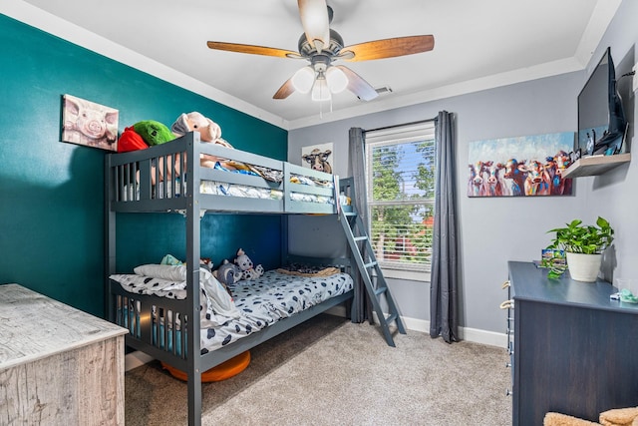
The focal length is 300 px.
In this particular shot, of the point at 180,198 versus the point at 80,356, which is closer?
the point at 80,356

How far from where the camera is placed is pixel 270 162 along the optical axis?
2121mm

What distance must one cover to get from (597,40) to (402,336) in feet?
9.20

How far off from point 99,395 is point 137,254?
153 cm

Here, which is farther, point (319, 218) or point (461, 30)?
point (319, 218)

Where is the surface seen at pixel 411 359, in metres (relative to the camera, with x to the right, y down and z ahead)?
(0.77, 1.22, 2.51)

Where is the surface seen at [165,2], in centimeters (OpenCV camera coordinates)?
(-92, -127, 182)

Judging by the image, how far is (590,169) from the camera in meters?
1.81

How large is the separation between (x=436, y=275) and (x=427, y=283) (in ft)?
0.75

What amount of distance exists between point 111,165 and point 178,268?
0.98 meters

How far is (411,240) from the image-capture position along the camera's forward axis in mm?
3234

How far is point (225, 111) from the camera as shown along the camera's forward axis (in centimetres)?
316

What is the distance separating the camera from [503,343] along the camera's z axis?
107 inches

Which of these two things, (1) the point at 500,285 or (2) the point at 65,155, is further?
(1) the point at 500,285

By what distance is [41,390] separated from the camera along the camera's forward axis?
0.94 m

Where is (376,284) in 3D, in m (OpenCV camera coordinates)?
(0.64, 0.80, 3.38)

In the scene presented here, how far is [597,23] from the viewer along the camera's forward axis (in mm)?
1951

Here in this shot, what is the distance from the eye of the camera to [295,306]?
7.99ft

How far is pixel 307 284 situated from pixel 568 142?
98.3 inches

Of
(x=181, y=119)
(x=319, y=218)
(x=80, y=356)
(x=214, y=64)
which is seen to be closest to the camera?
(x=80, y=356)

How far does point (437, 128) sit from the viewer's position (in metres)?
2.95

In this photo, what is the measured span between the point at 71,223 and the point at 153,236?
57cm

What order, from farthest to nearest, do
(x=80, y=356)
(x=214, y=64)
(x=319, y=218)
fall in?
(x=319, y=218) → (x=214, y=64) → (x=80, y=356)
